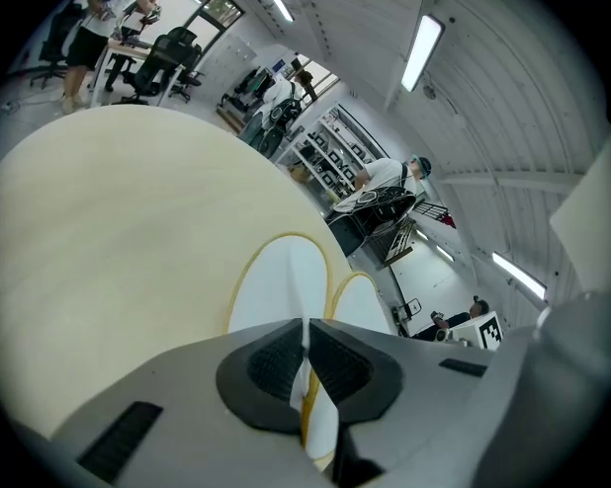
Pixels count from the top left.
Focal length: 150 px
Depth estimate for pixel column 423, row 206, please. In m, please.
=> Approx. 6.74 m
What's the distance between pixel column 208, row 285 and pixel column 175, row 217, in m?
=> Approx. 0.12 m
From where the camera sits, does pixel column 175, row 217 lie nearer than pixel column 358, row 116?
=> Yes
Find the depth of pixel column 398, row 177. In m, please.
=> Approx. 1.09 m
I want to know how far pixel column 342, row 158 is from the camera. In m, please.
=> Approx. 2.72 m
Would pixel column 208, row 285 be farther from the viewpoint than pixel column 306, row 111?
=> No
